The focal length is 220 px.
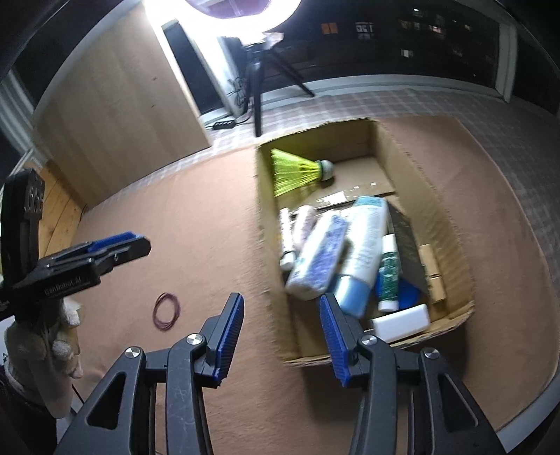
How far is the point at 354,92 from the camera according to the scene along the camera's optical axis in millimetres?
415

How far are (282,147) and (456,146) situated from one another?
0.307m

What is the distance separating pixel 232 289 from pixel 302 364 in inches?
5.47

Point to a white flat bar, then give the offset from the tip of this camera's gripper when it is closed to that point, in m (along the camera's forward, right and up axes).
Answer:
[403, 322], offset (0.016, 0.096, -0.027)

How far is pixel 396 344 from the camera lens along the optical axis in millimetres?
130

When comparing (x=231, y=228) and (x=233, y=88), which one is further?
(x=233, y=88)

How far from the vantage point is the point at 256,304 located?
0.232m

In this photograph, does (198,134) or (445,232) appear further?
(198,134)

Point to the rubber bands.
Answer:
(167, 310)

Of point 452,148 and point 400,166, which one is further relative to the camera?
point 452,148

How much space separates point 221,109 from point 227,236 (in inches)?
16.13

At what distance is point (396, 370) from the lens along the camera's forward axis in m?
0.058

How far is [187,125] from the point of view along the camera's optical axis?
0.386 metres

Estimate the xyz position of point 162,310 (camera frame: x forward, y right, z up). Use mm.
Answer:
(261, -167, -95)

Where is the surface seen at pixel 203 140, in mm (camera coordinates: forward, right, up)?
(420, -173, 225)

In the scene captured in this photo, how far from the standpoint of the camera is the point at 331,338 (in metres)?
0.091

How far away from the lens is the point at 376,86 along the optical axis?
0.413 metres

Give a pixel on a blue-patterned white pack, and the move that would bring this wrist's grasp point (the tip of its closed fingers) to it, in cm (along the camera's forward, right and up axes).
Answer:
(319, 256), offset (4.2, 2.9, 2.6)

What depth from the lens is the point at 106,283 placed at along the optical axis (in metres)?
0.327

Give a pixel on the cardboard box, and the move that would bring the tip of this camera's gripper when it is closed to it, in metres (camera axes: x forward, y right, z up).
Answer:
[270,245], offset (0.074, -0.012, 0.034)

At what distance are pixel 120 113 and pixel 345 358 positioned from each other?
58.9cm

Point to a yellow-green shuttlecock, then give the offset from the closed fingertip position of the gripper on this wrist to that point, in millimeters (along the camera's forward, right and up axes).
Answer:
(301,170), offset (126, 23, 125)
